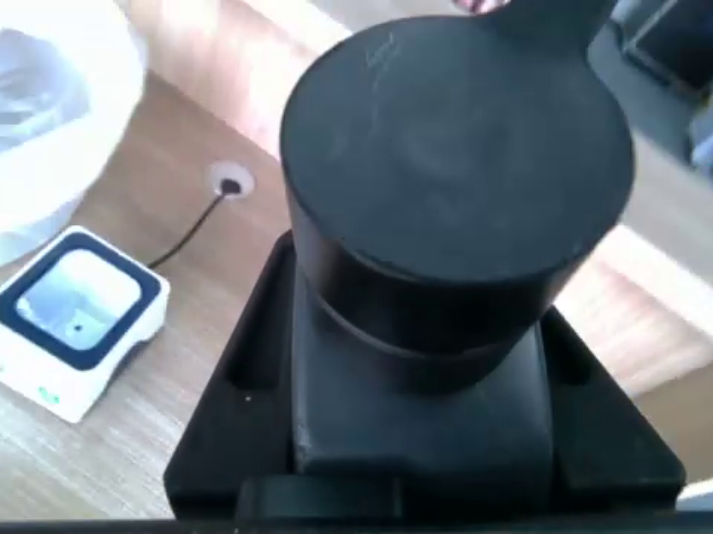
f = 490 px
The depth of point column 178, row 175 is 44.5 cm.
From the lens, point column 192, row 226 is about 42.0 cm away.
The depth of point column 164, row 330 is 36.4 cm.
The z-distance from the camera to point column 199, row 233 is 41.9 cm.
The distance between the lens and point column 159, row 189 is 43.0 cm.
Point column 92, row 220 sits 39.2 cm from the camera.
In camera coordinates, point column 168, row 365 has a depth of 34.9 cm.
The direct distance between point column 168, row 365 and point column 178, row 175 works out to 18.7 cm.
